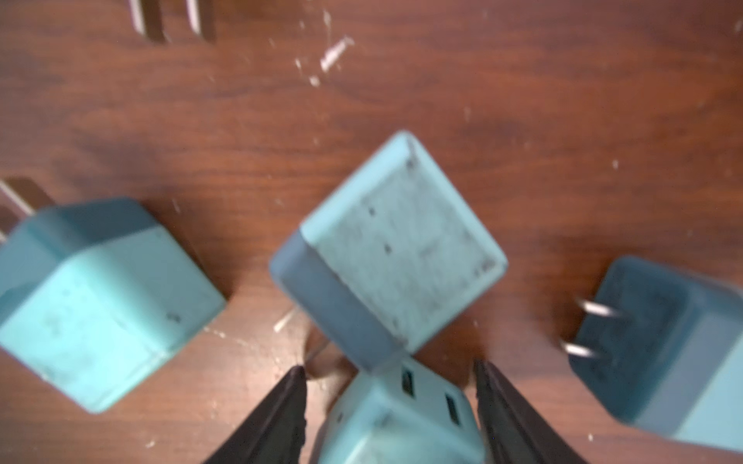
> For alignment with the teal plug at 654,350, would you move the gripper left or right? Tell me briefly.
Easy: right.
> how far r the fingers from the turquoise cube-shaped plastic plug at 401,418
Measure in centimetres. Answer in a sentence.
Distance is 2.8 centimetres.
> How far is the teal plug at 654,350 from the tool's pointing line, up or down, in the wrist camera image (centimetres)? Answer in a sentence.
It's 3.1 centimetres up.
